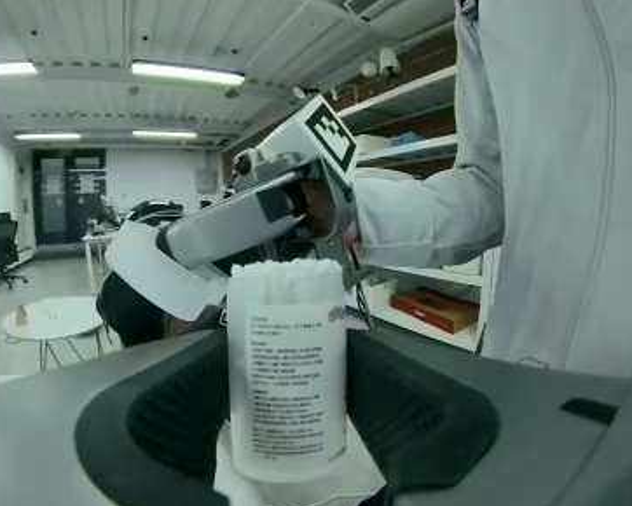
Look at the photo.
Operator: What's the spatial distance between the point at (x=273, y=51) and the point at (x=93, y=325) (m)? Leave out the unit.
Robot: 3.39
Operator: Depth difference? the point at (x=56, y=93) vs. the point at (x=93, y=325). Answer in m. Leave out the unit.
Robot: 1.55
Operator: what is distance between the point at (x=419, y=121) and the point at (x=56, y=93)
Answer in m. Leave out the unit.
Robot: 5.10
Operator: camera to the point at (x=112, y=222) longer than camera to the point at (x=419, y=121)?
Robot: yep
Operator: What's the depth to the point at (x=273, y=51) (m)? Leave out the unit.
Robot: 2.67
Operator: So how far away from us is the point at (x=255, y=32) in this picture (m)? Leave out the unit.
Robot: 2.21
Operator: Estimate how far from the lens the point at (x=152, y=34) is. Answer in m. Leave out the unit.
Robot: 1.86
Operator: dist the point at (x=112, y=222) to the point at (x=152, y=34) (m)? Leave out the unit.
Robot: 3.29
